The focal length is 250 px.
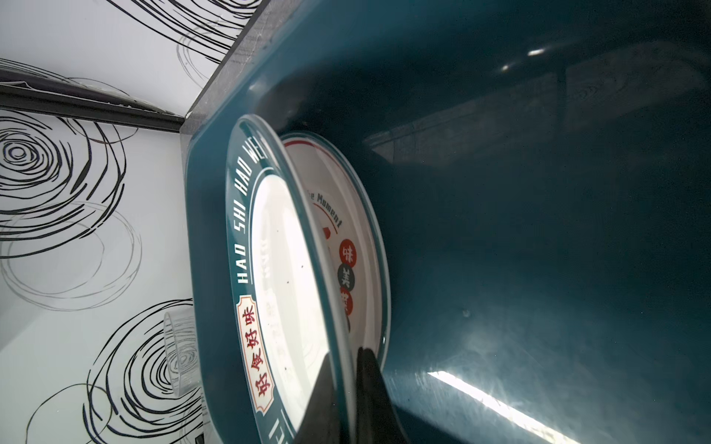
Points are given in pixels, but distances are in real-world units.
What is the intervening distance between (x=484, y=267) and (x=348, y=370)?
0.08m

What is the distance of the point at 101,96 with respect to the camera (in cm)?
51.8

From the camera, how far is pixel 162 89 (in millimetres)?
509

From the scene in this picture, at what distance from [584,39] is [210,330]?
1.065ft

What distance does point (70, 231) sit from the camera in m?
0.50

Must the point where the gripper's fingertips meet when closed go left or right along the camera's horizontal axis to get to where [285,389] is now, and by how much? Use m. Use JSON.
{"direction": "left", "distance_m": 0.043}

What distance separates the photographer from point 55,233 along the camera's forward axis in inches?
19.00

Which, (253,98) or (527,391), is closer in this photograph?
(527,391)

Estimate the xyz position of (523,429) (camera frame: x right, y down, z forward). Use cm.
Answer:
(7.8, 8.6, 10.9)

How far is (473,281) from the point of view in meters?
0.12

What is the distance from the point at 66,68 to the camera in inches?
17.71

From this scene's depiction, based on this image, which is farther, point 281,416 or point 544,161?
point 281,416

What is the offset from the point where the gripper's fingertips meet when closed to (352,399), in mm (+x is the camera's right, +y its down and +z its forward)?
(3, -5, -28)

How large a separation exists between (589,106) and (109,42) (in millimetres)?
592

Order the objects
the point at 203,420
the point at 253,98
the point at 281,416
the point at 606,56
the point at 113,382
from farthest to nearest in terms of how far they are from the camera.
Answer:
the point at 203,420, the point at 113,382, the point at 281,416, the point at 253,98, the point at 606,56

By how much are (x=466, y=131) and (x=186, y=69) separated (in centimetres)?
52.2

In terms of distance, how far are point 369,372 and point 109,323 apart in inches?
27.77

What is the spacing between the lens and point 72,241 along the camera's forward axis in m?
0.50

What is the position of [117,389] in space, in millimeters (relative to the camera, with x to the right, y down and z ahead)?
(-497, 346, 539)

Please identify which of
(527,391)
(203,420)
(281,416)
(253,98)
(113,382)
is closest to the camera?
(527,391)

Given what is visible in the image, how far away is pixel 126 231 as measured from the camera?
55.3cm

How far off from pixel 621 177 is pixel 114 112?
771 millimetres

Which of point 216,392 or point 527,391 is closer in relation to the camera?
point 527,391

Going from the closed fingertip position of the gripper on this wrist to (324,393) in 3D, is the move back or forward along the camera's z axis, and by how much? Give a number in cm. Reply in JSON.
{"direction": "back", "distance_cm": 2.4}

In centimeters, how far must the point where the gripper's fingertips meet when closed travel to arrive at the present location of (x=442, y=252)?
7.3

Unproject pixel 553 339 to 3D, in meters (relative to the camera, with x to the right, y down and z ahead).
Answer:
(0.083, 0.045, 0.100)

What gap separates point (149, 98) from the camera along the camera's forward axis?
544 mm
